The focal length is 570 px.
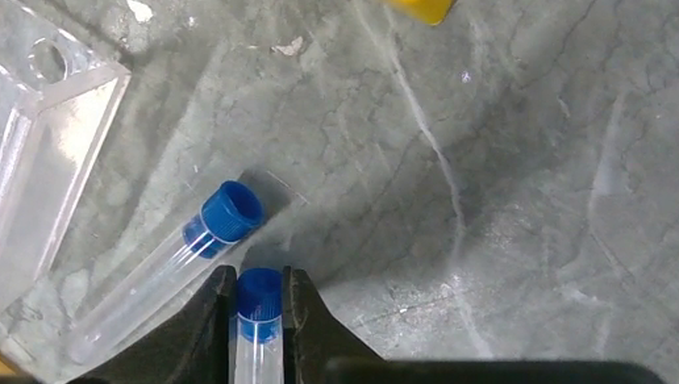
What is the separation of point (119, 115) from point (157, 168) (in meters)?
0.016

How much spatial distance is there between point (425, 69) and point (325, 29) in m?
0.023

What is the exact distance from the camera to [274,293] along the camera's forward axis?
0.144 metres

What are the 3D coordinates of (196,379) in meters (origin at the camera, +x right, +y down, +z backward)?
(-0.020, 0.026, -0.078)

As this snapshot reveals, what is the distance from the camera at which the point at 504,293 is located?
141mm

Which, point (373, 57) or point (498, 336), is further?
point (498, 336)

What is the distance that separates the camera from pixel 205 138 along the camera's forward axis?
0.139m

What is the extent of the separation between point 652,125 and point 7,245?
14.6cm

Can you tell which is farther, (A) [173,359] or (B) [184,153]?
(B) [184,153]

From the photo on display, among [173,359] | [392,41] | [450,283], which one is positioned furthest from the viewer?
[450,283]

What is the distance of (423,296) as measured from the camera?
145 millimetres

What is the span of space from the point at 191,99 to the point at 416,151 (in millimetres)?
54

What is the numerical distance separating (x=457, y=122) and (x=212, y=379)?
7.3cm

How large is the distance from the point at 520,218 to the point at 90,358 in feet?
0.457

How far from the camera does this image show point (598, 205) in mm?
128

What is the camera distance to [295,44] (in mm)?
126

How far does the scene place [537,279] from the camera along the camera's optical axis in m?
0.138

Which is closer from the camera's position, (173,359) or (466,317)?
(173,359)

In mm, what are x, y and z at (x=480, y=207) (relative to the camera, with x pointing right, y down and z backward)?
(32, 4, -133)

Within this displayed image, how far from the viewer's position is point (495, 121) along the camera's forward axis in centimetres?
12.5

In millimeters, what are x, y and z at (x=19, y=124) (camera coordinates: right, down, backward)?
(-62, -13, -105)

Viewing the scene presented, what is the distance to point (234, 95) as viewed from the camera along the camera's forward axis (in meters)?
0.133

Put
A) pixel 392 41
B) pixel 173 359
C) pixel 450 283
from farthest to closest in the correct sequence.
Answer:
pixel 450 283 > pixel 392 41 > pixel 173 359
